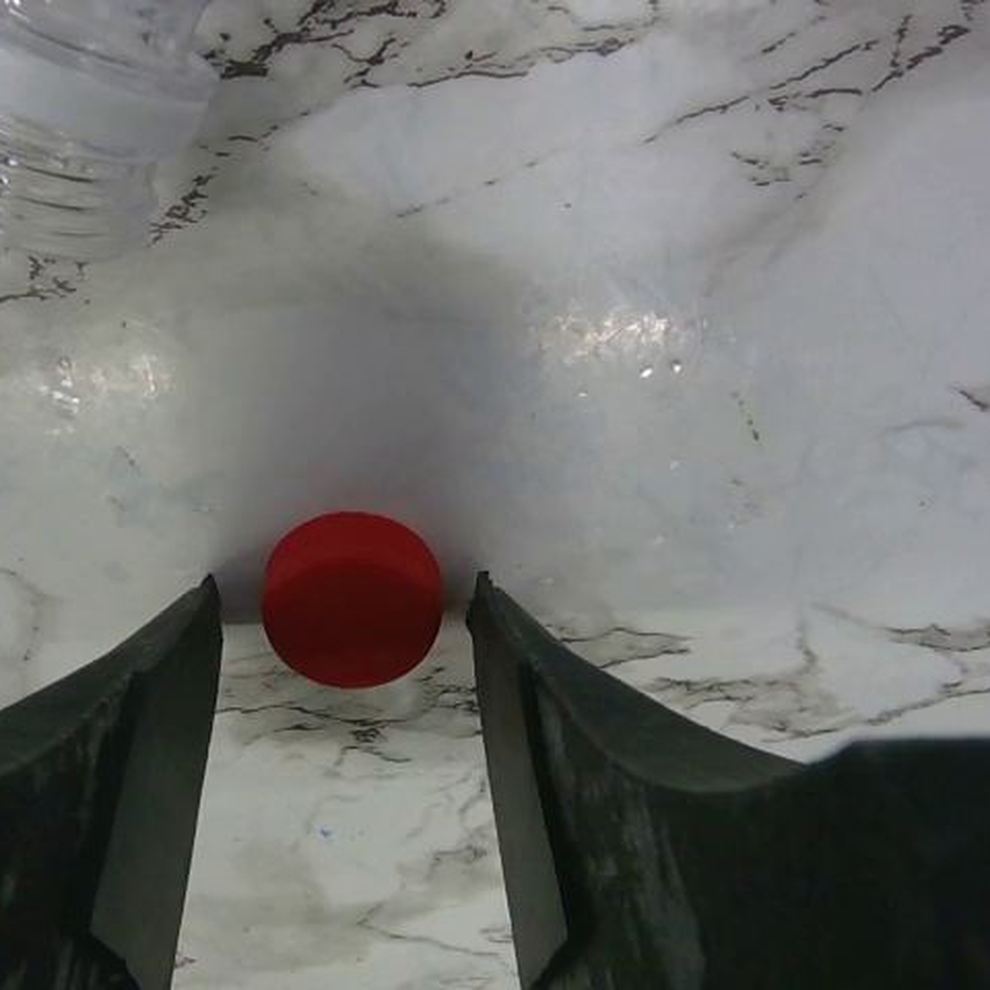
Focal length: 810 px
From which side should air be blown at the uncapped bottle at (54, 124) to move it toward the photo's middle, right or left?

left

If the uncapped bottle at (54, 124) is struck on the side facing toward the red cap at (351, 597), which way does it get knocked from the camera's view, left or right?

left

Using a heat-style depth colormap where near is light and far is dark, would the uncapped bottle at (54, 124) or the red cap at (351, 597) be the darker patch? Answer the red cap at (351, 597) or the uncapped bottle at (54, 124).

the red cap

